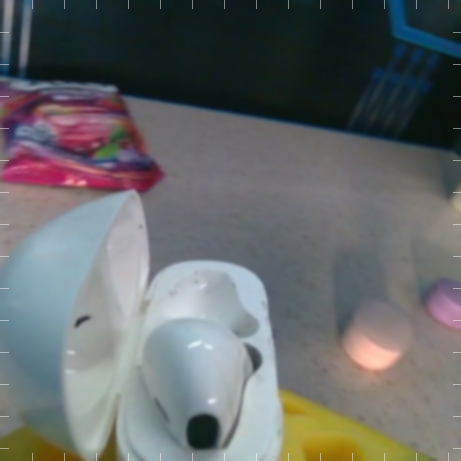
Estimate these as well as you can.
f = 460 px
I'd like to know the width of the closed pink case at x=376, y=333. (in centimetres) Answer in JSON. {"result_cm": 3.8}
